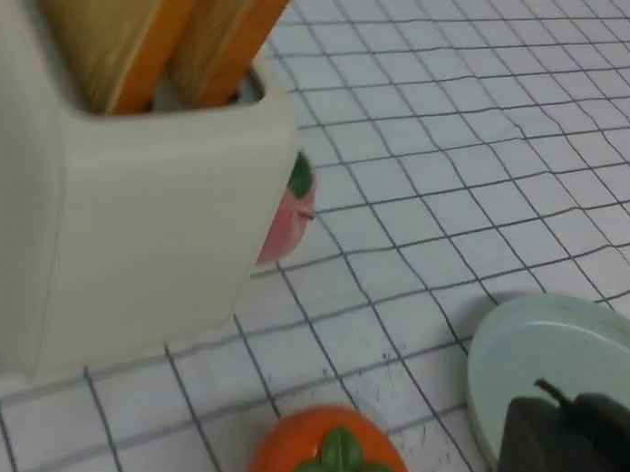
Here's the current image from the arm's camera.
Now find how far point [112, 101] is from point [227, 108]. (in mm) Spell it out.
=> fifty-one millimetres
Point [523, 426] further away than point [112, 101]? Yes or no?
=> no
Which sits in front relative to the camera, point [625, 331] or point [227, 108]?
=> point [227, 108]
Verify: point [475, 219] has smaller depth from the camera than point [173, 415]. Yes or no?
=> no
